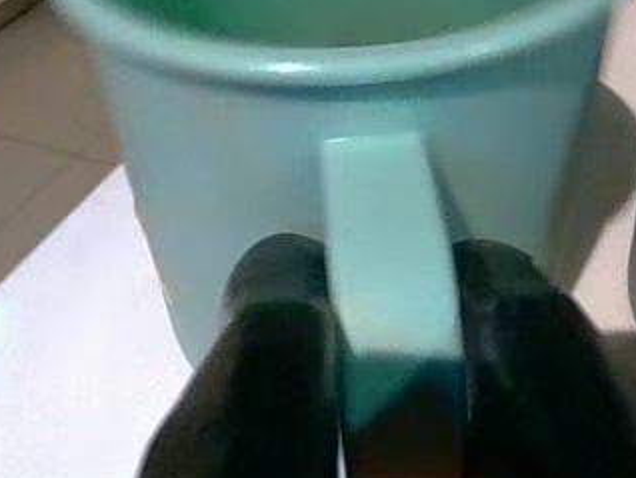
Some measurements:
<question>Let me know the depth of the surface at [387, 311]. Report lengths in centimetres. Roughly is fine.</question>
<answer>8</answer>
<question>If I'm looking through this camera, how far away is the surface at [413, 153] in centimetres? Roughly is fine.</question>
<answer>9</answer>
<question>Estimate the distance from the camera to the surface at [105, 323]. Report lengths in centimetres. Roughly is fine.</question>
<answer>17</answer>
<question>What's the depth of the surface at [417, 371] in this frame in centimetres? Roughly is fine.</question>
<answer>8</answer>
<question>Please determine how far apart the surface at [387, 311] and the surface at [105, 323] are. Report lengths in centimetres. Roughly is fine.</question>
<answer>11</answer>
